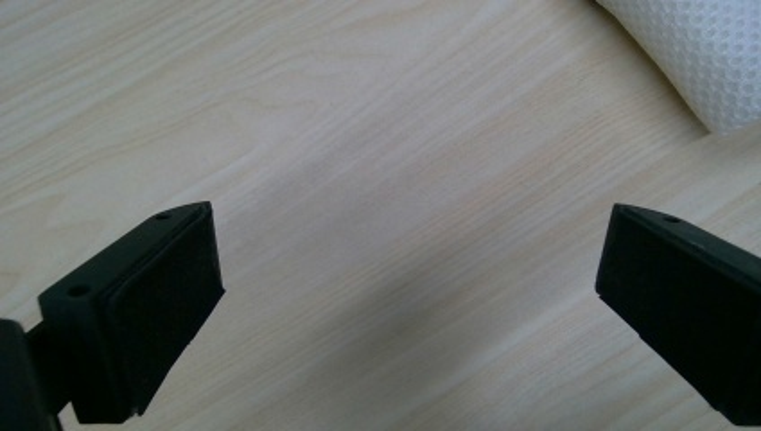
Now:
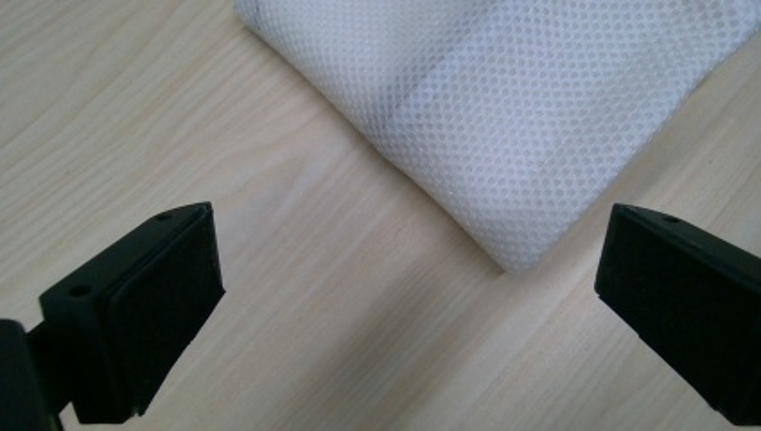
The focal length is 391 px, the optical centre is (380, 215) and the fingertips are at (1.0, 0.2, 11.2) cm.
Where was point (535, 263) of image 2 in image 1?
[751, 123]
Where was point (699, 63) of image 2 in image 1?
out of view
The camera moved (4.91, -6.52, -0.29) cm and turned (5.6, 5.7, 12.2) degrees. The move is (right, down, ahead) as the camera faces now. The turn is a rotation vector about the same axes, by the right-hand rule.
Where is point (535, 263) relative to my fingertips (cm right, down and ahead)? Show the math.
In image 1: (751, 123)
Lens distortion: small
With the camera's turn undone = (751, 123) rotated by (-5.6, -5.7, -12.2) degrees = (655, 104)
Disparity in y = 104 − 263 = -159 px
Pixels from centre = 104 − 215 = -111 px
Depth = (focal length × move down − pixels from centre × move ahead) / disparity = (391 × (-6.52) − (-111) × (-0.29)) / (-159) = (-2549.32 − 32.19) / (-159) = -2581.51 / (-159) = 16.2 cm
Right of the camera = (x − centre x) × depth / focal length = (535 − 380) × 16.2 / 391 = 6.4 cm
Down from the camera = (y − centre y) × depth / focal length = (263 − 215) × 16.2 / 391 = 2.0 cm
From the fingertips = (right, down, depth) − fingertips = (6.4, 2.0, 16.2) − (1.0, 0.2, 11.2) = (5.4, 1.8, 5.0) cm
Is that point where the fingertips would close? no
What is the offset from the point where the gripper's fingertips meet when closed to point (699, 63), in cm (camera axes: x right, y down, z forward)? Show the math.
In image 1: out of view, so can't triangulate
Depth ≈ 16.7 cm
Right of the camera ≈ 13.8 cm
Down from the camera ≈ -6.6 cm
From the fingertips = (right, down, depth) − fingertips = (13.8, -6.6, 16.7) − (1.0, 0.2, 11.2) = (12.8, -6.8, 5.5) cm
Is that point where the fingertips would close? no
